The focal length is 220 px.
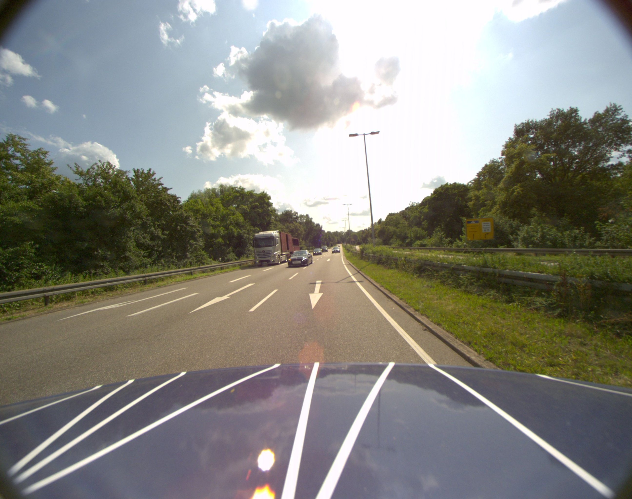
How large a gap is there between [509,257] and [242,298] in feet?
65.9

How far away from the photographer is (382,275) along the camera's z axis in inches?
416

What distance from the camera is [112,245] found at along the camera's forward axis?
13.3 m

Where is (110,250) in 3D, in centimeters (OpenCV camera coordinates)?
(-1247, -11, 1339)

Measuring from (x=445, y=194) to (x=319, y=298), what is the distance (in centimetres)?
6350

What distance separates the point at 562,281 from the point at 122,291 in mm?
15517

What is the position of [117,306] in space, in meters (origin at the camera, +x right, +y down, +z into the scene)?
(-7.33, 2.00, 8.13)

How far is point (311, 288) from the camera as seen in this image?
9183 millimetres

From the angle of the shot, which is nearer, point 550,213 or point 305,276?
point 305,276

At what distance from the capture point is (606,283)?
10.3ft

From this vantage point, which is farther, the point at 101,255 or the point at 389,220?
the point at 389,220

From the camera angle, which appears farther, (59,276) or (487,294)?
(59,276)

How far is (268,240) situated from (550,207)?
36.8m

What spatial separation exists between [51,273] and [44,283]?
1.76ft

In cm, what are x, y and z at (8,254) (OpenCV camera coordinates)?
(-1351, 13, 970)

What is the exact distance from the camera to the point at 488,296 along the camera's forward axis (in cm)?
519

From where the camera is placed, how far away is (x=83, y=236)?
1282cm

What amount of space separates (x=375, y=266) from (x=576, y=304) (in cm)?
1110

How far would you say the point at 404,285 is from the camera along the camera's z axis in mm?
8114

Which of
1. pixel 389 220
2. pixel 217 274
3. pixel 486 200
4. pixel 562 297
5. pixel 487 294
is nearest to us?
pixel 562 297

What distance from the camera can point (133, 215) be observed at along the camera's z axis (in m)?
14.0

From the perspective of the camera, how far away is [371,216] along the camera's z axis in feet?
56.9

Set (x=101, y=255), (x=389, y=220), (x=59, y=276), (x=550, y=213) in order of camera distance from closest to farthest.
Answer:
(x=59, y=276) < (x=101, y=255) < (x=550, y=213) < (x=389, y=220)
